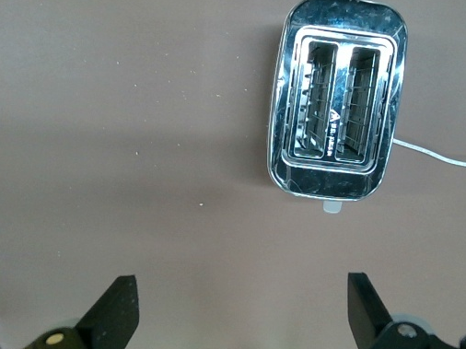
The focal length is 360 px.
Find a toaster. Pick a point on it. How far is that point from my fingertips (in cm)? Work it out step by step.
Where the fingertips would meet: at (243, 280), depth ≈ 16.4 cm
Toaster: at (339, 108), depth ≈ 43.0 cm
Ahead = object depth - fingertip depth = 43.0 - 16.4 = 26.6 cm
Right of the fingertips ≈ 9.9 cm
Down from the fingertips ≈ -11.1 cm
Total distance = √(ahead² + right² + down²) = √(26.6² + 9.9² + (-11.1)²) = 30.5 cm
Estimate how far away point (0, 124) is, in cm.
60.8
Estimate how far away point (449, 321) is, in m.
0.680
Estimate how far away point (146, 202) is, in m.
0.635
